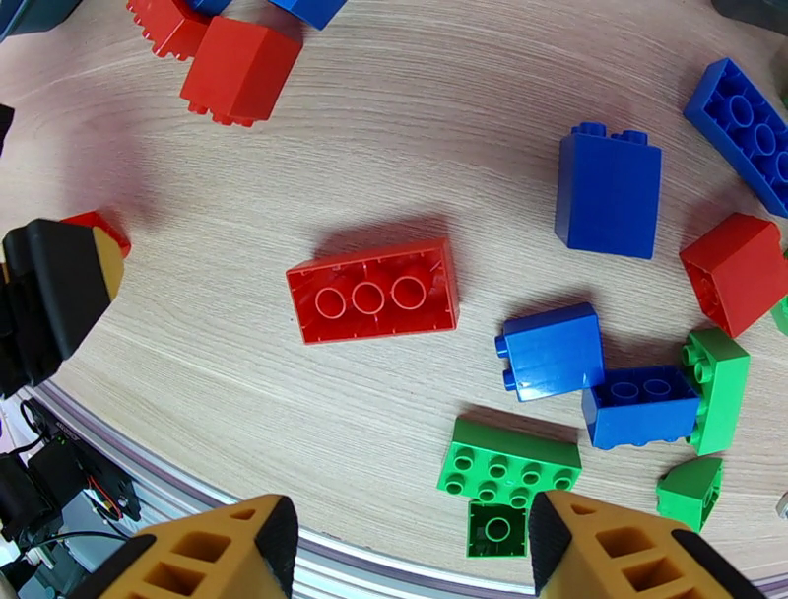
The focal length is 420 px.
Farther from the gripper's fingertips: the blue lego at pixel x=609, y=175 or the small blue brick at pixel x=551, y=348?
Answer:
blue lego
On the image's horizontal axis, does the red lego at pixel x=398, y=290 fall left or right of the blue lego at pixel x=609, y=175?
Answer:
left
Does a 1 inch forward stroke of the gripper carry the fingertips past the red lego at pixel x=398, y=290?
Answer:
No
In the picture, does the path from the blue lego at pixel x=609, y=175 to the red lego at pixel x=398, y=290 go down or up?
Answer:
down
